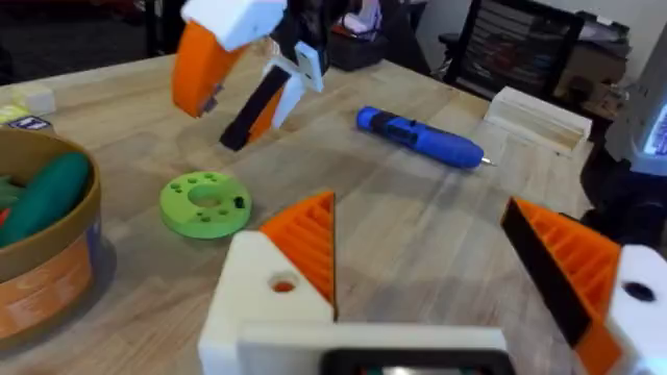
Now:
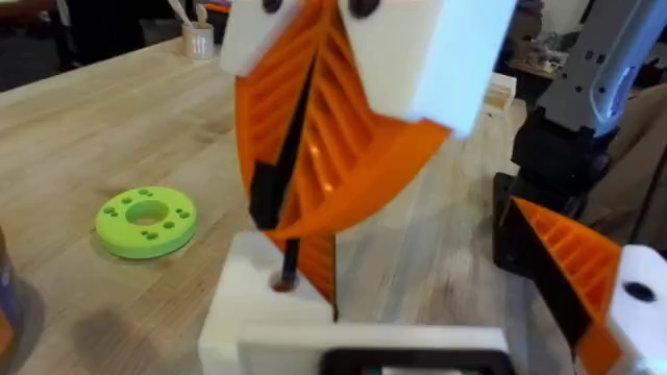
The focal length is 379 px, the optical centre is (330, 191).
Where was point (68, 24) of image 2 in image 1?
[160, 15]
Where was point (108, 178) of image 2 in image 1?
[183, 156]
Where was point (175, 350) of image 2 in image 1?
hidden
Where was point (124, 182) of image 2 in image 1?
[197, 162]
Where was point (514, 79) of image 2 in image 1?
[588, 121]
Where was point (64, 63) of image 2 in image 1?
[150, 50]
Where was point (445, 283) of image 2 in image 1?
[490, 314]
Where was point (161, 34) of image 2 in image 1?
hidden
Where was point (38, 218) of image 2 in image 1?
[119, 181]
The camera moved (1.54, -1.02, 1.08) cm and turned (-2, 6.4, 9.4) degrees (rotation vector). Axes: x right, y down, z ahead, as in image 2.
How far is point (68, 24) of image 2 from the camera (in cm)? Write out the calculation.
Same point in image 1: (160, 15)
Lens distortion: small
Without the rotation = (160, 15) rotated by (2, -6.4, -9.4) degrees = (72, 23)
Disparity in x = 72 - 68 = 4 px, too small to triangulate
Depth ≈ 226.5 cm
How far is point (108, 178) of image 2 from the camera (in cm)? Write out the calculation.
Same point in image 1: (183, 156)
Lens distortion: small
Without the rotation = (183, 156) rotated by (2, -6.4, -9.4) degrees = (126, 170)
Disparity in x = 126 - 108 = 18 px
Pixels from centre = 126 - 330 = -204 px
Depth = (focal length * move right - pixels from centre * move ahead) / disparity = (379 * 1.54 - (-204) * 1.08) / 18 = (583.66 - (-220.32)) / 18 = 803.98 / 18 = 44.7 cm
